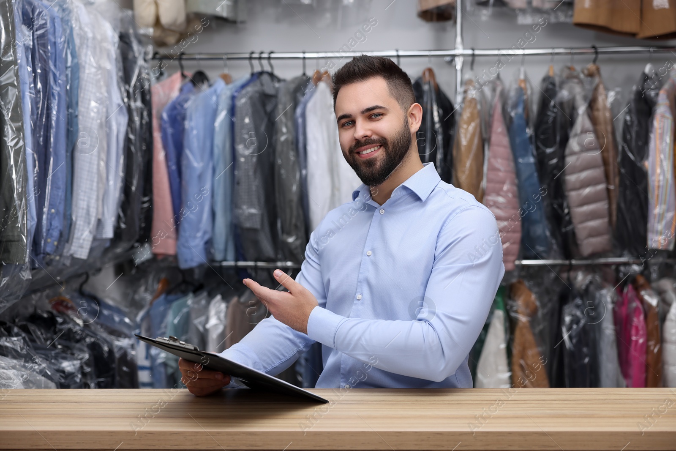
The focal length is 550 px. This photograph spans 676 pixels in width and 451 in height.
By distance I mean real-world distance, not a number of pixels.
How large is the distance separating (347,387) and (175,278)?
1.70m

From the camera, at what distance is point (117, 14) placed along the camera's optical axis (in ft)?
7.01

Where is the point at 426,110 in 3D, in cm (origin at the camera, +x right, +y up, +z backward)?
(36, 46, -222)

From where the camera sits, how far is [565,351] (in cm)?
220

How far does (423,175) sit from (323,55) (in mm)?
1360

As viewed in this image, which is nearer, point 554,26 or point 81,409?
point 81,409

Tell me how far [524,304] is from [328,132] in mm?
1073

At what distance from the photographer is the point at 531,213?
7.19 feet

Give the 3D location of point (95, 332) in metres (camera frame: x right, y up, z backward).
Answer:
(-0.90, -0.39, -2.02)

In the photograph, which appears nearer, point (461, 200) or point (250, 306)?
point (461, 200)

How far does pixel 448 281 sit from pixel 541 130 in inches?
54.1

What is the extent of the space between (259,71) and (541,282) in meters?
1.59

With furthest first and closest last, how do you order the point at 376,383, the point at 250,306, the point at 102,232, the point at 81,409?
the point at 250,306 → the point at 102,232 → the point at 376,383 → the point at 81,409

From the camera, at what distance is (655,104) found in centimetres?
219

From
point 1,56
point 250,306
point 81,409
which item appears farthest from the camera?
point 250,306

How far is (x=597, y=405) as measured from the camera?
90cm

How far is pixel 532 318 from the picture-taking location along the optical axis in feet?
7.47

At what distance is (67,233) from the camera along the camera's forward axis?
1.82 m

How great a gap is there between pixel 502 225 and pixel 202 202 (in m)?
1.21

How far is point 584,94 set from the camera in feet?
7.25

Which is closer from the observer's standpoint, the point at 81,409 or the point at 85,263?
the point at 81,409

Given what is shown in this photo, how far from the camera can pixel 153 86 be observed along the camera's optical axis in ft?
7.83

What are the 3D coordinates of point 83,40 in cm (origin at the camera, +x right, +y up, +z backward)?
(-87, 63, -187)
